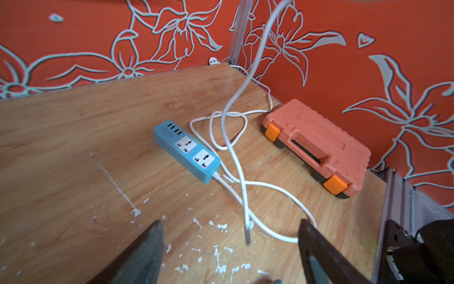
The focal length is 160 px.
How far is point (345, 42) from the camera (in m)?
0.48
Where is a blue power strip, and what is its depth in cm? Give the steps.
Location: (188, 151)
Opposite edges: (176, 160), (194, 139)
Size in the image = √((194 - 176)² + (160 - 139)²) = 28 px
Physical size ≈ 5.5 cm
Depth = focal length × physical size / size in the image = 160 × 5.5 / 28 = 31.4 cm
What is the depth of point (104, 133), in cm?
34.2
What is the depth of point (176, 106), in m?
0.46
